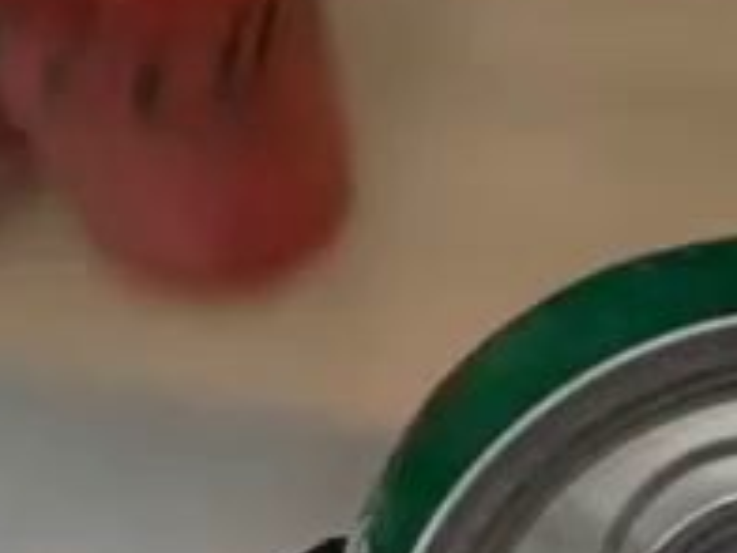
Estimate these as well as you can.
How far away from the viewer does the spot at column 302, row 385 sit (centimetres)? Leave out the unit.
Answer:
27.7
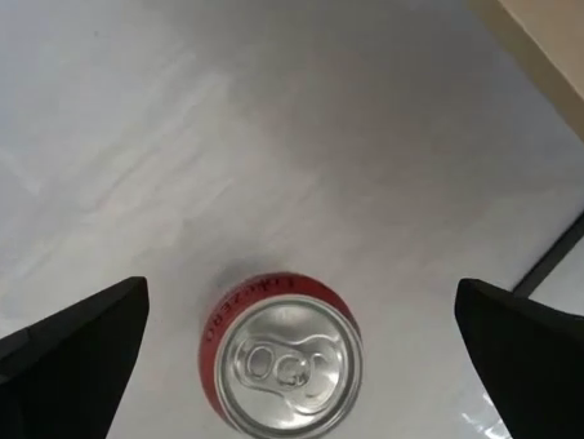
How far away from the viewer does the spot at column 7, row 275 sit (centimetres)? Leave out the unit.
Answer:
23.3
